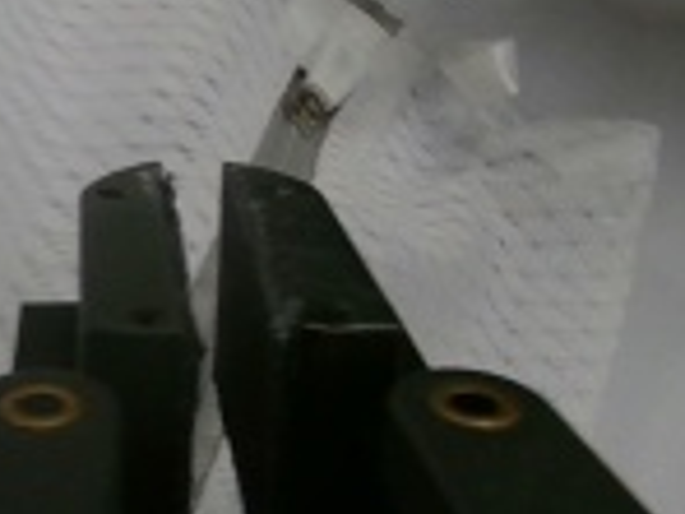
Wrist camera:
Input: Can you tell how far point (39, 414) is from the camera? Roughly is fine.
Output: About 7 centimetres.
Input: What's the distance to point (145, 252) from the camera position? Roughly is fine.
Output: About 9 centimetres.
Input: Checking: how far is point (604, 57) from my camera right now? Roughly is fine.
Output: It's about 27 centimetres away.
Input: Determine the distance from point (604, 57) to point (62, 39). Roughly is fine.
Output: Roughly 14 centimetres in a straight line.
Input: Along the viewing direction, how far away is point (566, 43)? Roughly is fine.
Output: Point (566, 43) sits about 26 centimetres away.
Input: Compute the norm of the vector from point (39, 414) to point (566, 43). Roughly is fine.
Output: Best guess: 22 centimetres.
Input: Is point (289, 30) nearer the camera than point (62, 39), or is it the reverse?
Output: It looks like point (62, 39) is nearer.
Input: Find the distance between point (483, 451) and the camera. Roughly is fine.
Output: Somewhere near 7 centimetres.
